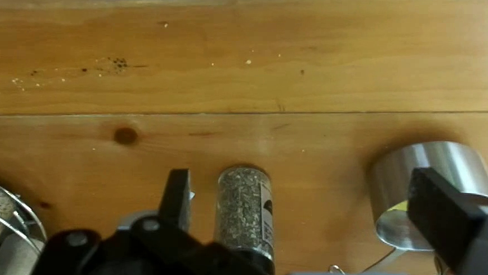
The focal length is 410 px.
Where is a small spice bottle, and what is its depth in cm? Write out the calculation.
Position in the image: (243, 213)
Edges: (216, 221), (271, 221)
Size in pixels = 271 - 216 = 55 px
Actual size ~ 4.0 cm
Depth = focal length * actual size / size in pixels = 410 * 4.0 / 55 = 29.8 cm
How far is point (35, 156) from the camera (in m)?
0.324
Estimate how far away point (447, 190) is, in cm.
13.5
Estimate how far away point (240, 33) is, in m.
0.245
